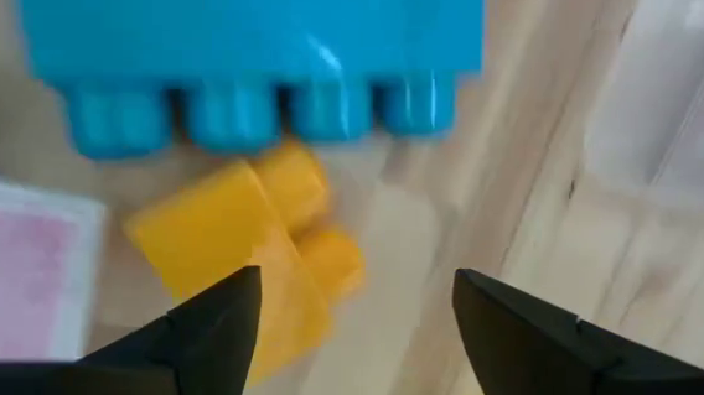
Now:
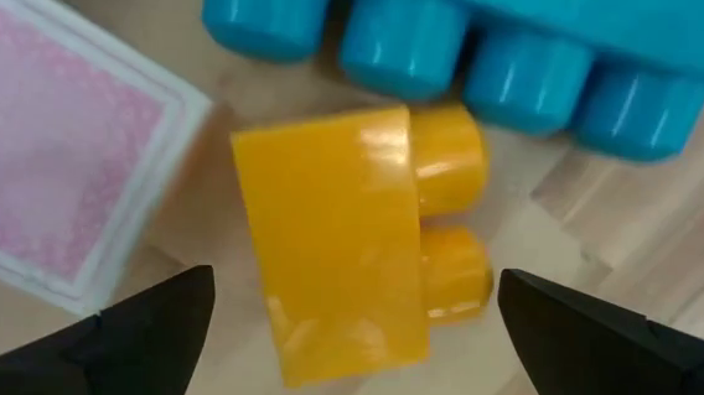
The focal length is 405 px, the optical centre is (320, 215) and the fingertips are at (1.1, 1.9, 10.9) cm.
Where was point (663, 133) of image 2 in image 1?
[437, 114]
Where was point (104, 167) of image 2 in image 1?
[37, 281]
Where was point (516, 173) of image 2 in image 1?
[361, 168]
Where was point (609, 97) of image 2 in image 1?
[393, 103]
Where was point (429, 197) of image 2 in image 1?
[292, 219]
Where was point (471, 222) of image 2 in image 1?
[340, 216]
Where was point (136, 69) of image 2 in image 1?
[34, 204]
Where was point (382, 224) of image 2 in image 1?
[266, 248]
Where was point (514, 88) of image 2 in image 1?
[323, 117]
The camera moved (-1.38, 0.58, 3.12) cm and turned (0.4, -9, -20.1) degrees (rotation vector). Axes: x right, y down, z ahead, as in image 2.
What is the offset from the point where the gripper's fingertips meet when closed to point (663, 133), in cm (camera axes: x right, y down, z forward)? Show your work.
In image 1: (437, 114)
Lens distortion: small
With the camera's turn undone = (437, 114) rotated by (-0.4, 9, 20.1) degrees = (538, 171)
Shift in x = 538 - 663 = -125 px
Pixels from centre = 538 - 320 = 218 px
Depth = (focal length · move right - pixels from centre · move ahead) / shift = (405 · (-1.38) - 218 · 3.12) / (-125) = (-558.9 - 680.16) / (-125) = -1239.06 / (-125) = 9.9 cm
Right of the camera = (x - centre x) · depth / focal length = (663 - 320) · 9.9 / 405 = 8.4 cm
Down from the camera = (y - centre y) · depth / focal length = (133 - 215) · 9.9 / 405 = -2.0 cm
Offset = (right, down, depth) - fingertips = (8.4, -2.0, 9.9) - (1.1, 1.9, 10.9) = (7.3, -3.9, -1.0) cm
Between the fingers? no
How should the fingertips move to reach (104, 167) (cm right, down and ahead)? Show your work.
In image 1: (37, 281)
Lens distortion: small
With the camera's turn undone = (37, 281) rotated by (-0.4, 9, 20.1) degrees = (117, 196)
Shift in y = 196 - 167 = 29 px
Pixels from centre = 196 - 215 = -19 px
Depth = (focal length · move down - pixels from centre · move ahead) / shift = (405 · 0.58 - (-19) · 3.12) / 29 = (234.9 - (-59.28)) / 29 = 294.18 / 29 = 10.1 cm
Right of the camera = (x - centre x) · depth / focal length = (104 - 320) · 10.1 / 405 = -5.4 cm
Down from the camera = (y - centre y) · depth / focal length = (167 - 215) · 10.1 / 405 = -1.2 cm
Offset = (right, down, depth) - fingertips = (-5.4, -1.2, 10.1) - (1.1, 1.9, 10.9) = (-6.5, -3.1, -0.8) cm
Between the fingers? no
